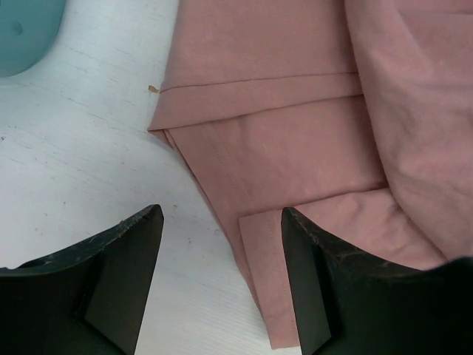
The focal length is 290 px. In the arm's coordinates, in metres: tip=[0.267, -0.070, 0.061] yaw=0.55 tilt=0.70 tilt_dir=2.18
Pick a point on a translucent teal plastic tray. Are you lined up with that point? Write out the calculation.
Translucent teal plastic tray: pixel (30, 22)
Going straight down, the gripper lands at: (227, 191)
Gap right in the picture ≈ -0.127 m
Gap up in the picture ≈ 0.111 m
Picture right, in the arm's axes = (cos(yaw), sin(yaw)) = (cos(0.55), sin(0.55)) = (0.853, 0.523)
Picture up, in the arm's axes = (-sin(yaw), cos(yaw)) = (-0.523, 0.853)
Move = gap right · picture right + gap up · picture up = -0.127 · (0.853, 0.523) + 0.111 · (-0.523, 0.853) = (-0.166, 0.028) m
Target = tip + move = (0.267, -0.070) + (-0.166, 0.028) = (0.101, -0.042) m
Distance to move = √((-0.166)² + 0.028²) = 0.168 m
Lined up (within 0.02 m)? 0.168 ≥ 0.02, so no
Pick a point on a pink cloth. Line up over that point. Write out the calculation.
Pink cloth: pixel (326, 107)
Going straight down, the gripper lands at: (227, 191)
Gap right in the picture ≈ 0.062 m
Gap up in the picture ≈ 0.056 m
Picture right, in the arm's axes = (cos(yaw), sin(yaw)) = (cos(0.55), sin(0.55)) = (0.853, 0.523)
Picture up, in the arm's axes = (-sin(yaw), cos(yaw)) = (-0.523, 0.853)
Move = gap right · picture right + gap up · picture up = 0.062 · (0.853, 0.523) + 0.056 · (-0.523, 0.853) = (0.024, 0.080) m
Target = tip + move = (0.267, -0.070) + (0.024, 0.080) = (0.291, 0.010) m
Distance to move = √(0.024² + 0.080²) = 0.084 m
Lined up before the move (within 0.02 m)? 0.084 ≥ 0.02, so no
